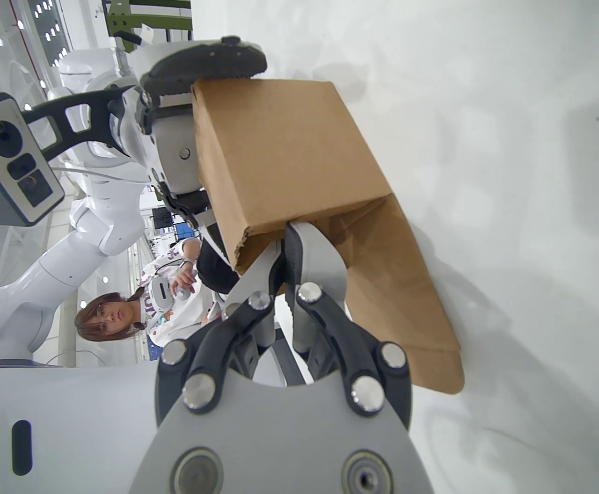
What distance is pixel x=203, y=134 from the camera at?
About 11.7cm.
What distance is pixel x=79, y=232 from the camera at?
About 41.7cm.
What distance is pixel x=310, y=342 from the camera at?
About 8.4cm.
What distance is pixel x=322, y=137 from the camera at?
About 11.8cm.
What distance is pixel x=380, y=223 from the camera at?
About 12.6cm.
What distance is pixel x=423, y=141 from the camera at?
About 9.5cm.
